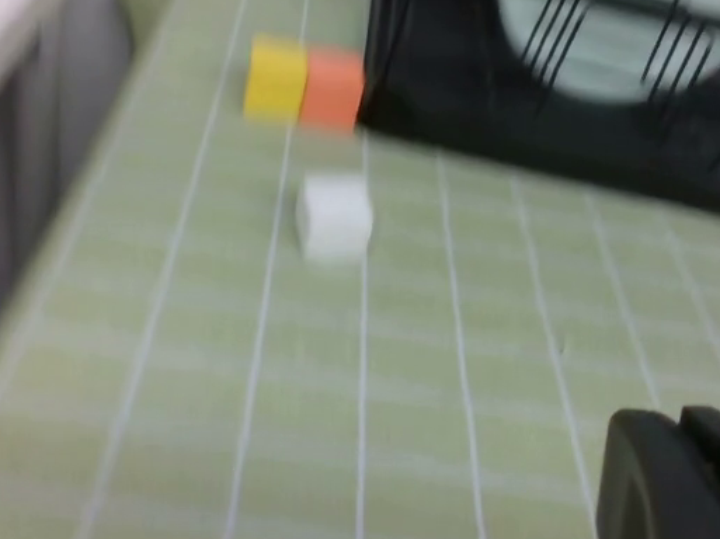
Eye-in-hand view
<question>Give me the range from the camera to the spot at pixel (411, 134). A rough figure will do.</question>
<answer>56 centimetres</answer>
<question>Give me the range from the camera to the spot at pixel (692, 497). A rough figure will do.</question>
<answer>9 centimetres</answer>
<question>Give me the range from the camera to the spot at pixel (479, 4). A rough figure will do.</question>
<answer>71 centimetres</answer>
<question>Give me the range from the camera to the spot at pixel (261, 521). A rough figure will do.</question>
<answer>32 centimetres</answer>
<question>Give me the range from the camera to the spot at pixel (344, 49). A rough figure will do.</question>
<answer>65 centimetres</answer>
<question>Give me the range from the camera to the spot at pixel (324, 191). A rough figure will do.</question>
<answer>45 centimetres</answer>
<question>Judge whether the spot at pixel (3, 20) lies more than 30 centimetres away from the camera.</question>
<answer>yes</answer>
<question>Roughly how far is the spot at pixel (261, 521) from the spot at pixel (3, 20) in the actual scene? A rough figure will do.</question>
<answer>35 centimetres</answer>
